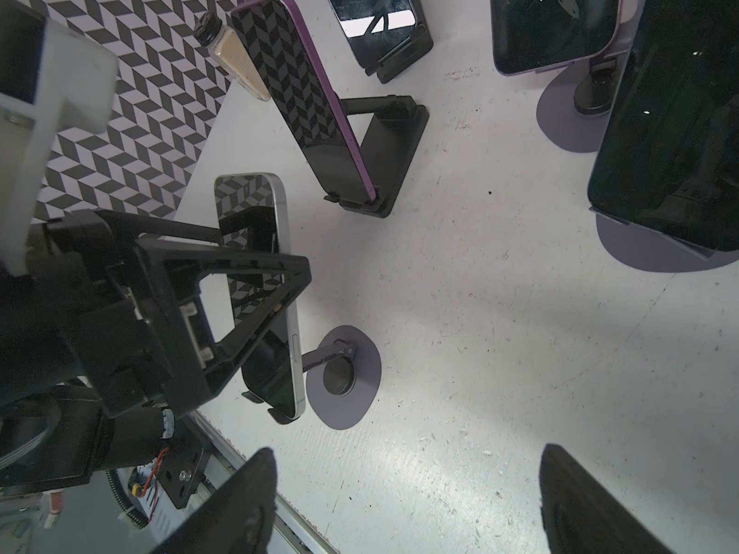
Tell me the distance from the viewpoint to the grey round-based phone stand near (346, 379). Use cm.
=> 27.0 cm
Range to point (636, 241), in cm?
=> 18.4 cm
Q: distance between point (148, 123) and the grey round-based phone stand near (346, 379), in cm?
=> 59.2 cm
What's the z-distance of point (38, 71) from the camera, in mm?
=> 117 mm
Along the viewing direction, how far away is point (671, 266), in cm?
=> 17.0 cm
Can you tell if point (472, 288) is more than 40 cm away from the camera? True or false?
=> false
